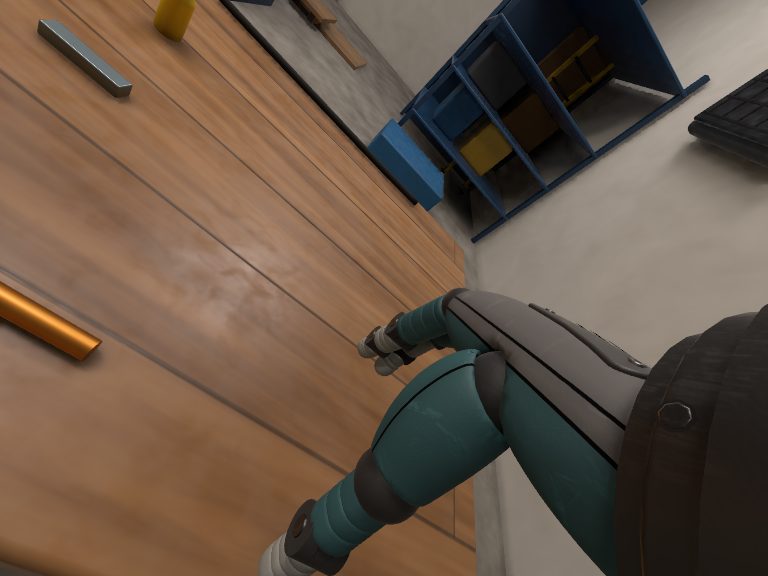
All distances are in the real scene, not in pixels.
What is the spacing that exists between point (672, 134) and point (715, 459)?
381.1cm

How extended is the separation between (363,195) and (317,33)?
4.475 metres

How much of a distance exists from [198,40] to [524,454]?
0.694m

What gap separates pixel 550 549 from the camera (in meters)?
1.537

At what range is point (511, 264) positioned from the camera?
10.642 feet

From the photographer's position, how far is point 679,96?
2.906 metres

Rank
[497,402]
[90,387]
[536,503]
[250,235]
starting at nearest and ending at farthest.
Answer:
[497,402] < [90,387] < [250,235] < [536,503]

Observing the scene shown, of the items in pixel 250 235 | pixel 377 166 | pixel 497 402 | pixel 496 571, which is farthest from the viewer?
pixel 496 571

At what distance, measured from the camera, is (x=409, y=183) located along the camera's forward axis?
3069 mm

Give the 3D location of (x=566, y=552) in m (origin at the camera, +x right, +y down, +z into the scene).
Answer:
(0.808, 1.172, 1.487)

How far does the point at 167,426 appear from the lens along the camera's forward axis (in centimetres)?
23.7

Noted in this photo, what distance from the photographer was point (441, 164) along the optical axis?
5.038 m

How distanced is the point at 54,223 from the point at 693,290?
248.3cm

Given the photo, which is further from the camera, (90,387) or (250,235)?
(250,235)

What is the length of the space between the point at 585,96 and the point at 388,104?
257.3cm

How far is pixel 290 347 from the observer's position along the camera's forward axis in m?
0.346

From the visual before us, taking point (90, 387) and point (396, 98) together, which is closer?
point (90, 387)

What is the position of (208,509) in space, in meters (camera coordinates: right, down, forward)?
(-0.120, 0.151, 0.230)

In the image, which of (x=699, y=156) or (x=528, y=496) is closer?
(x=528, y=496)

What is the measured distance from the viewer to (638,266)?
7.133 feet

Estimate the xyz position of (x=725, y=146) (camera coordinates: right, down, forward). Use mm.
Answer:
(2184, -905, 2147)

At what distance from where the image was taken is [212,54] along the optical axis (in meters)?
0.529

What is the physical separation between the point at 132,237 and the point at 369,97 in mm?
4517
